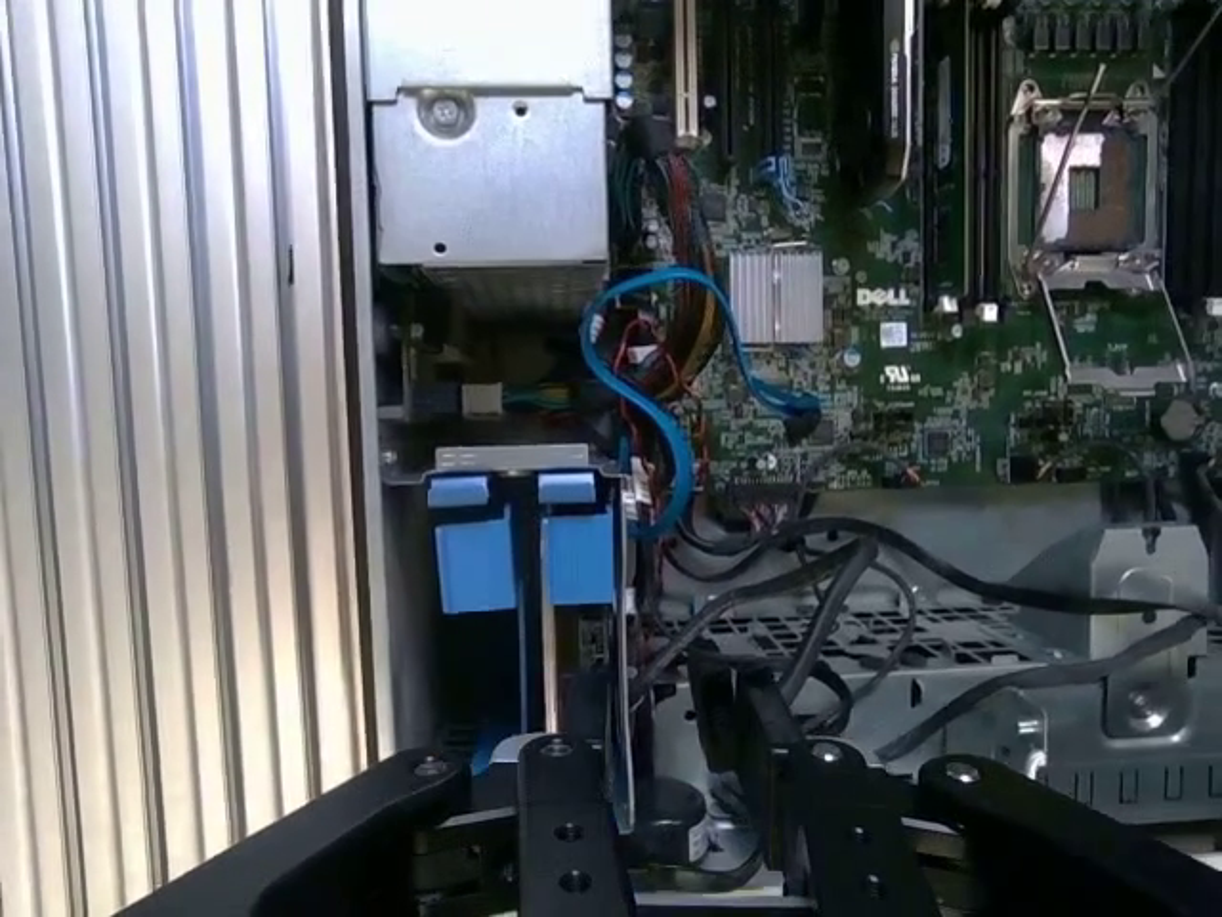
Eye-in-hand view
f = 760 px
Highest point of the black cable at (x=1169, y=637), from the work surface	6.0 inches
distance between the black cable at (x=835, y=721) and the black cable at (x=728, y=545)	3.9 inches
